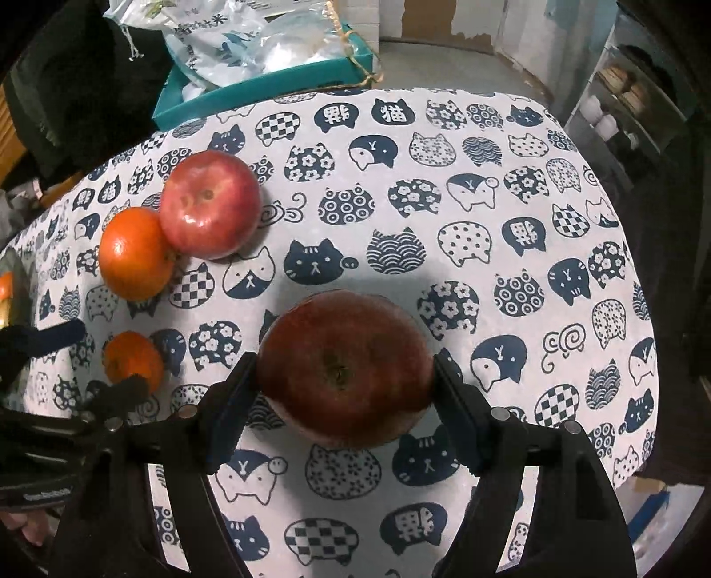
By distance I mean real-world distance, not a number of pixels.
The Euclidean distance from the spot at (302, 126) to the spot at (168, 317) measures 190 mm.
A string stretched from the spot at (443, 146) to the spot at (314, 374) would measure 213 mm.
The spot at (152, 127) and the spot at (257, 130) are 574 mm apart.
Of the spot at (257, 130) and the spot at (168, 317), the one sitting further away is the spot at (257, 130).
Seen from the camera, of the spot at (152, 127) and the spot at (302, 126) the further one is the spot at (152, 127).
